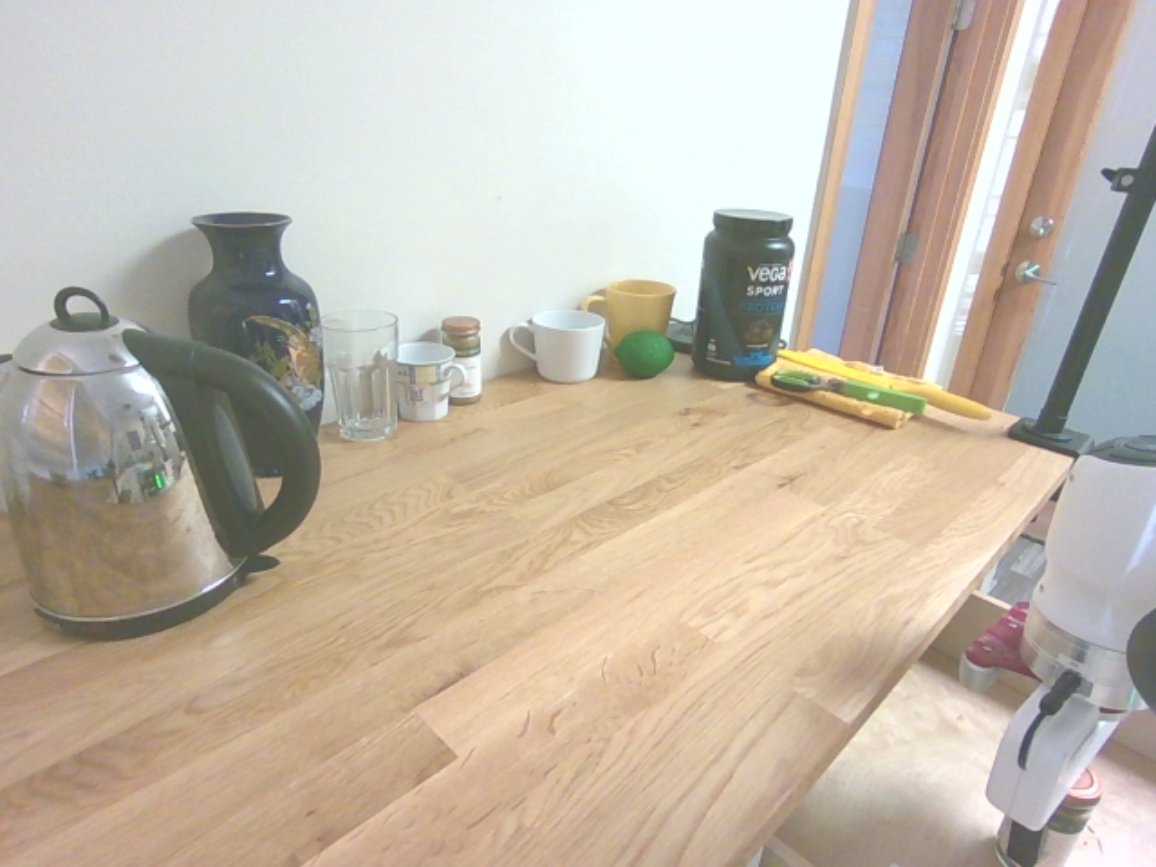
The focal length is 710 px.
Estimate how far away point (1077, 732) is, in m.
0.460
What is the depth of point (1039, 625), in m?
0.494
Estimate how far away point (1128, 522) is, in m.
0.432
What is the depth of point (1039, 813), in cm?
45.8
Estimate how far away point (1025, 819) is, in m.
0.465
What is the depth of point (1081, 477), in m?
0.459
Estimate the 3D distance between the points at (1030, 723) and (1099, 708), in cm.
5.0
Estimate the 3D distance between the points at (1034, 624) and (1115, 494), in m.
0.117
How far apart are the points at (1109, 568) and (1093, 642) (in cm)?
5.5
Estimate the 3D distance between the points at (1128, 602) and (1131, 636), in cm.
2.6
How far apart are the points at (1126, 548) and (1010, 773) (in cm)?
16.7
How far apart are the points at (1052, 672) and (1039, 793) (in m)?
0.080
